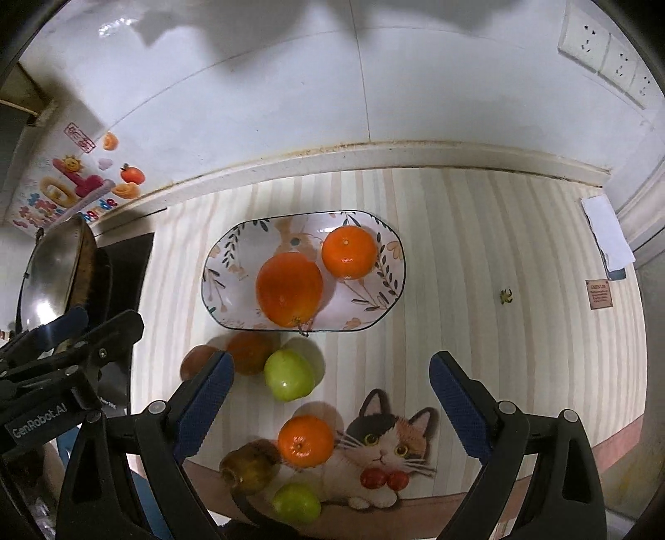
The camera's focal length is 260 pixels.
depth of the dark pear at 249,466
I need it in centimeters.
23.0cm
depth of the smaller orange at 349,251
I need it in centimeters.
28.3cm
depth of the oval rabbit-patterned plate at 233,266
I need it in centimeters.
36.1cm
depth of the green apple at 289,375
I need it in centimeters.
25.6cm
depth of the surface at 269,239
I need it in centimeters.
36.0cm
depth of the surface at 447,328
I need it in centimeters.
28.7cm
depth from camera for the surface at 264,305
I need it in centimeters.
26.8cm
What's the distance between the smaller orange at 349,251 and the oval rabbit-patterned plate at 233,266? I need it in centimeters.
18.3cm
